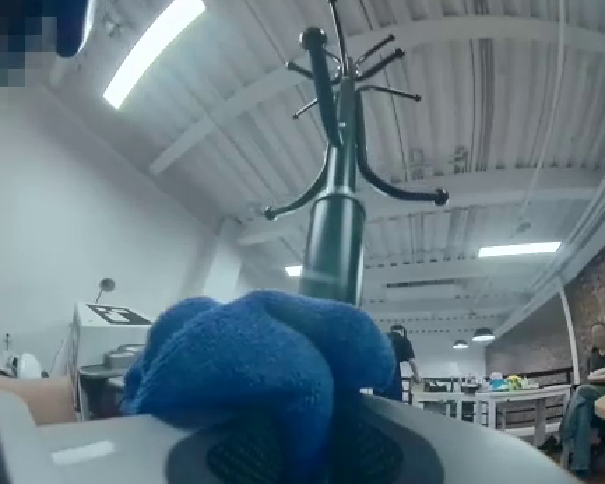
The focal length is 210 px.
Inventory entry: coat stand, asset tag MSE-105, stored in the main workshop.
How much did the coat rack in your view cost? I can't tell what the coat rack cost from a photo.
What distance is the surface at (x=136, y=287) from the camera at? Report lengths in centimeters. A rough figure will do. 209 cm
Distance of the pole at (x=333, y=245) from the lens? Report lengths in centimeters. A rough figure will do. 16 cm
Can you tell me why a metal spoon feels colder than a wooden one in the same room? Metal conducts heat away from the hand faster than wood does, so it feels colder.
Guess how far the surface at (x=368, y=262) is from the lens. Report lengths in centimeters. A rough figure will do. 398 cm
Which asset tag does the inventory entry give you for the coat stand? The coat stand's asset tag is MSE-105.
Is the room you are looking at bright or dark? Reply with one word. Bright
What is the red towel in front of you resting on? The towel is blue, not red.
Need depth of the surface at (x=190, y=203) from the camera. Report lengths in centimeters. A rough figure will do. 291 cm
